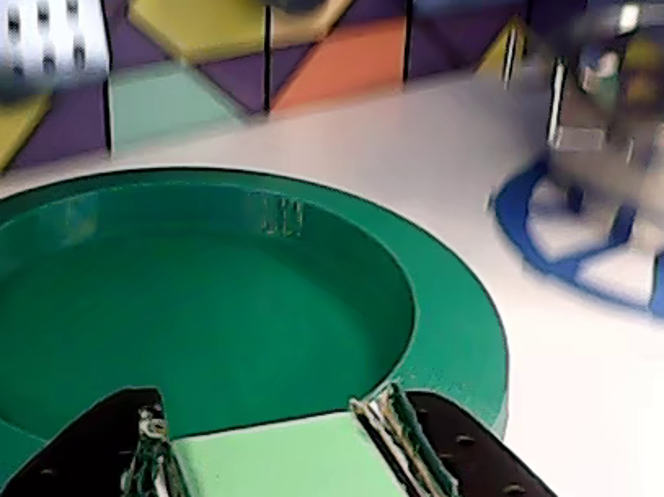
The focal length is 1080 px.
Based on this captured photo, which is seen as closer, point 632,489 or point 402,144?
point 632,489

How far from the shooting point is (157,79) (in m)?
0.343

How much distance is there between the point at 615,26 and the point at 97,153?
17.2 cm

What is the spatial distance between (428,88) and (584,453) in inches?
8.52

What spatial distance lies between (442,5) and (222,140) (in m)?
0.104

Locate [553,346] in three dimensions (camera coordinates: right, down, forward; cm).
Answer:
(5.4, 2.4, 25.9)

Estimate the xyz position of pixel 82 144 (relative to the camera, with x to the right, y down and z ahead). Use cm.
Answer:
(-8.0, -3.4, 34.0)

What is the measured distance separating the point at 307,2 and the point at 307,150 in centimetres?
5.1

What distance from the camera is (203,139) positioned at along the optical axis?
36.1 centimetres

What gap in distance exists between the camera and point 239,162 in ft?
1.134

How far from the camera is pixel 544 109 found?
0.398 meters

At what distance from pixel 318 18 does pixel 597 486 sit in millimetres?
209

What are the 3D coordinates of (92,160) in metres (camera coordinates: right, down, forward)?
(-0.078, -0.029, 0.345)

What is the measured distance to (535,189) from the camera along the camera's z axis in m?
0.334

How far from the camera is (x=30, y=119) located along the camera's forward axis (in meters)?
0.325

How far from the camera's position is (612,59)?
32.1cm

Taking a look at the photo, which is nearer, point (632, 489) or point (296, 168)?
point (632, 489)

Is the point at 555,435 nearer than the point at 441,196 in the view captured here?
Yes

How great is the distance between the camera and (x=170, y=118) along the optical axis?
353mm

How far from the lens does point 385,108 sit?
0.392 meters
